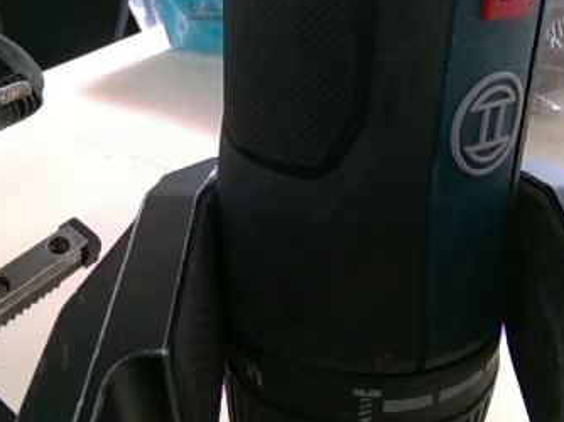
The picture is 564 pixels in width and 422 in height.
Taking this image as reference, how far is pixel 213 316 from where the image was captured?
0.080 meters

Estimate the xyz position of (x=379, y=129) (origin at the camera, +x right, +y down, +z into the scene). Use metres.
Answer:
(0.010, -0.008, 0.064)

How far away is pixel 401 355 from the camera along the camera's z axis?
7.6cm

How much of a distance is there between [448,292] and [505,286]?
0.010m

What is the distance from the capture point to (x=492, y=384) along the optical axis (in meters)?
0.087

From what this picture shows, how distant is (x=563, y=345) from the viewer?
2.72 inches

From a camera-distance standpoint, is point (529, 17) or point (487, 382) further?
point (487, 382)

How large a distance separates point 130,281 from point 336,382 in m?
0.027

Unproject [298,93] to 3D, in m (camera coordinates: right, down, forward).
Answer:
(0.002, -0.012, 0.066)

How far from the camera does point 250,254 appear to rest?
77 mm

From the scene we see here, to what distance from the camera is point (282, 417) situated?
0.084 m

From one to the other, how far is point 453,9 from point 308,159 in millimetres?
21

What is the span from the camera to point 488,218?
72 mm

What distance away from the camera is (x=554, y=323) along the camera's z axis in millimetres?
70

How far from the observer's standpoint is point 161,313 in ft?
0.208

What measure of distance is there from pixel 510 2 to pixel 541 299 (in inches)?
1.30

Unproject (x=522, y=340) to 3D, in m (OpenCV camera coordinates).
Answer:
(0.029, 0.015, 0.080)

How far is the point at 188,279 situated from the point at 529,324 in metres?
0.040

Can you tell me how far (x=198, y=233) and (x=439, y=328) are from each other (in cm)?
2.9
